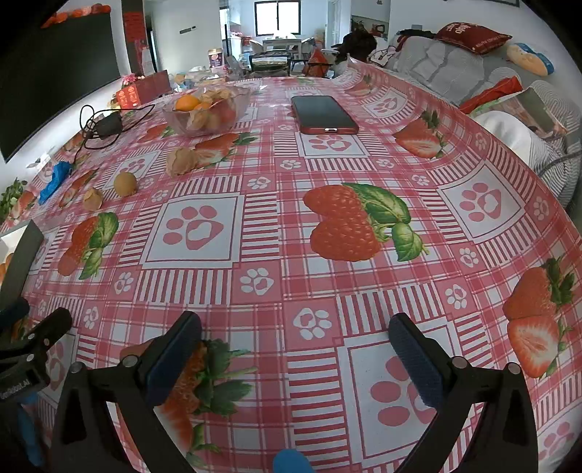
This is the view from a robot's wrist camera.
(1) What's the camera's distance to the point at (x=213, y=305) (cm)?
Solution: Approximately 11.7 cm.
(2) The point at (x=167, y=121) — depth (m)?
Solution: 0.249 m or so.
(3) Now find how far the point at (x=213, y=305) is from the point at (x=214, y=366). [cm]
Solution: Close to 3.5 cm.
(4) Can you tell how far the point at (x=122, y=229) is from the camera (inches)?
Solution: Somewhere near 6.2 in.
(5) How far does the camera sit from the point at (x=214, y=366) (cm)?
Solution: The camera is 9.5 cm from the point at (x=214, y=366).
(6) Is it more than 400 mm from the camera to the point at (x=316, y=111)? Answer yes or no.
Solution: No.
